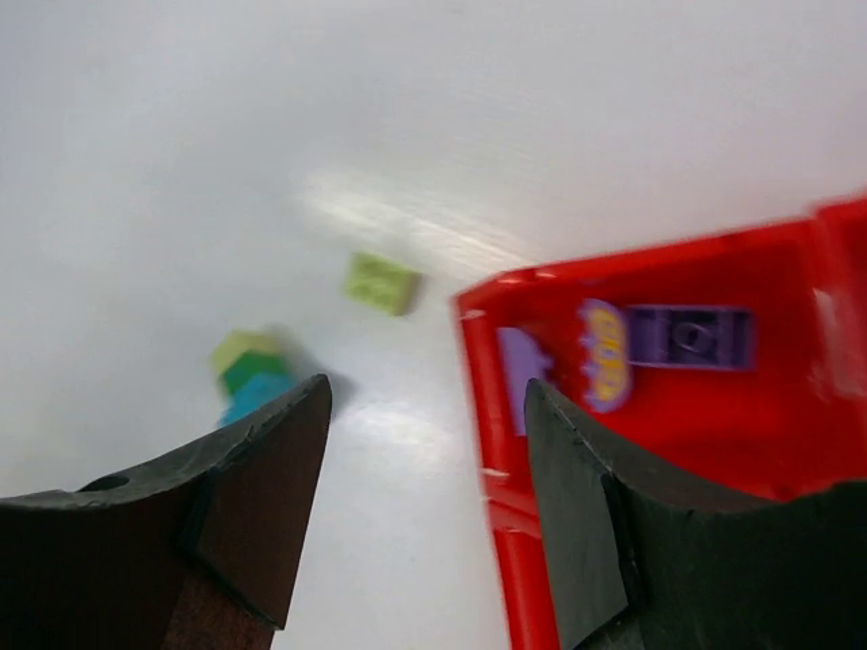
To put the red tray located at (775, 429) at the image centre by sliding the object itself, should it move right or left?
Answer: left
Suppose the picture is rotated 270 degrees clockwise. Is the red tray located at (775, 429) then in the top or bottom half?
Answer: top
